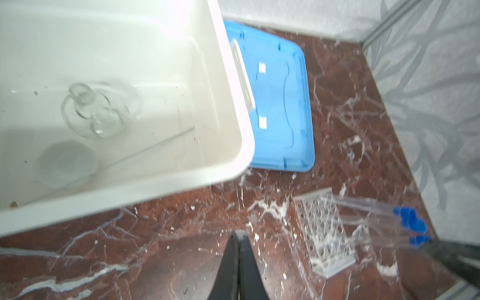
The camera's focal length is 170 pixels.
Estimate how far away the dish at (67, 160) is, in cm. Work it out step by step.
Real span ≈ 5.9 cm
Edge pixels: (58, 143), (72, 184)
Span in the image = √((72 - 58)² + (184 - 143)²) = 43 px
Depth = focal length · real span / span in the image = 170 · 5.9 / 43 = 23.3 cm
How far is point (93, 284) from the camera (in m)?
0.228
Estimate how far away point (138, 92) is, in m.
0.315
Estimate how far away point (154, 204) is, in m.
0.275
